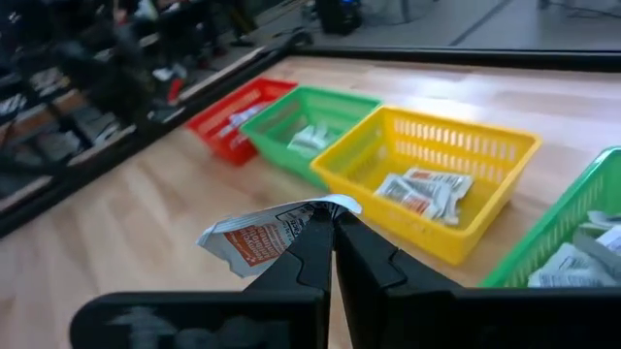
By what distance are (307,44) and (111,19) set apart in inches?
16.78

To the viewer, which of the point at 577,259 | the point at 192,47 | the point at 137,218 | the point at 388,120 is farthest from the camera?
the point at 192,47

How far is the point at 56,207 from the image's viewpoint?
0.523 metres

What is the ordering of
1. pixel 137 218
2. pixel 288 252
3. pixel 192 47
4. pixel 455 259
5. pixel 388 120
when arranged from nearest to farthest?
1. pixel 288 252
2. pixel 455 259
3. pixel 388 120
4. pixel 137 218
5. pixel 192 47

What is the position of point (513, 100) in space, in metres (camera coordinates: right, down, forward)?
(0.235, -0.085, 0.360)

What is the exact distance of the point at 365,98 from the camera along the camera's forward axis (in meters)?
0.353

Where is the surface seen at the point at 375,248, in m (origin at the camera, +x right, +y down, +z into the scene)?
(0.016, 0.018, 0.077)

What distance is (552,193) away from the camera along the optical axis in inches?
10.04

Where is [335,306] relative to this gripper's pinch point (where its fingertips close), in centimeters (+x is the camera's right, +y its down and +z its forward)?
(1.0, 8.3, 13.3)

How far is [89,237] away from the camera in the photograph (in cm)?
42.2

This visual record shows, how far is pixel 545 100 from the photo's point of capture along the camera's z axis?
34.3 centimetres

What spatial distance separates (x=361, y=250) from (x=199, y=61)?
419.1cm

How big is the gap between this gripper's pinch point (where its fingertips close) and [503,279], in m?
0.114

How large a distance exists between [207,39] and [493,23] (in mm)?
3029

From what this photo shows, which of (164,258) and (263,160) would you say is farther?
(263,160)

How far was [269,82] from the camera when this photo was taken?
1.675 ft

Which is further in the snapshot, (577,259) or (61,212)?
(61,212)

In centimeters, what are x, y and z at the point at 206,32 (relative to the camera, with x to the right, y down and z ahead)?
(-122.9, -170.0, 376.6)

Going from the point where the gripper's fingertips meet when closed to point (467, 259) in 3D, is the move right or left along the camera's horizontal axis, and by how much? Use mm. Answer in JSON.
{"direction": "right", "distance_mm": 109}

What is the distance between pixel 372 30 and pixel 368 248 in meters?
3.326

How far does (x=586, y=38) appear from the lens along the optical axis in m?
1.706

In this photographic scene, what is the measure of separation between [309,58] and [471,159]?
491 millimetres

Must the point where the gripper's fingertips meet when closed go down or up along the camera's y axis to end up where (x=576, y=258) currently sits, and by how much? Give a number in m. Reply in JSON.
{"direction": "down", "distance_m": 0.029}

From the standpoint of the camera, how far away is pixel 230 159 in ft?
1.434

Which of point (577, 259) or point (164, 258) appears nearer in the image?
point (577, 259)

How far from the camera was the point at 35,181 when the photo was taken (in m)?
0.538

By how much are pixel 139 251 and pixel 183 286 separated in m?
0.102
